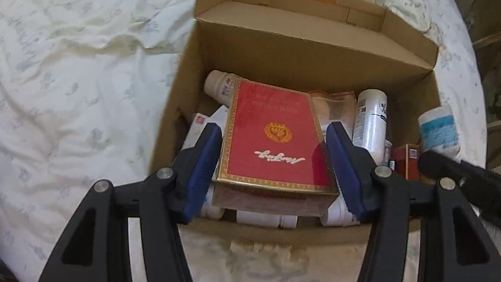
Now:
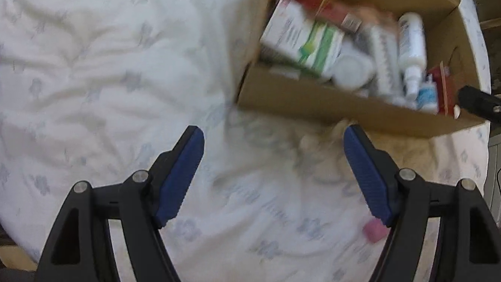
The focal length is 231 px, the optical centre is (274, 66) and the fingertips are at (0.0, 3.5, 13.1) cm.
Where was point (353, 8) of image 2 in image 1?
[299, 96]
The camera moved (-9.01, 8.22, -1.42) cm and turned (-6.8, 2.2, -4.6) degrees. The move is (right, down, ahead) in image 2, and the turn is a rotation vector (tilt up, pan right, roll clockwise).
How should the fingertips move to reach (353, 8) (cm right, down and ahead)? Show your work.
Same point in image 1: (299, 96)
Lens distortion: too large to triangulate
Estimated depth ≈ 29.3 cm
Right of the camera ≈ 10.8 cm
Down from the camera ≈ -7.8 cm
Offset = (right, down, depth) − fingertips = (10.8, -7.8, 29.3) − (0.0, 3.5, 13.1) = (10.8, -11.3, 16.2) cm
Between the fingers? no
